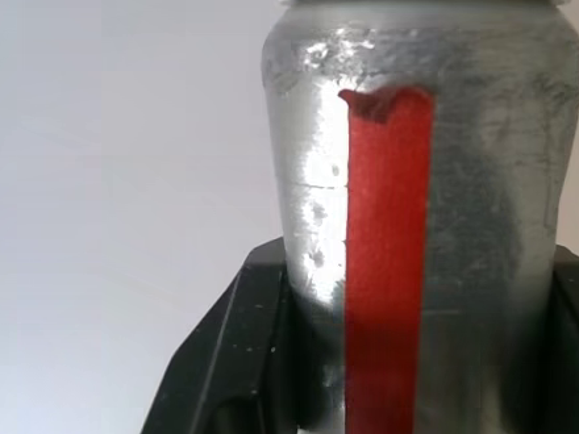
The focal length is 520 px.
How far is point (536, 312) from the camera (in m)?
0.070
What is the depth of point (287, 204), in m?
0.070
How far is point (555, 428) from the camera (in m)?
0.072
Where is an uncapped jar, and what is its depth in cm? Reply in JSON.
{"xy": [423, 246], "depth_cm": 6.1}
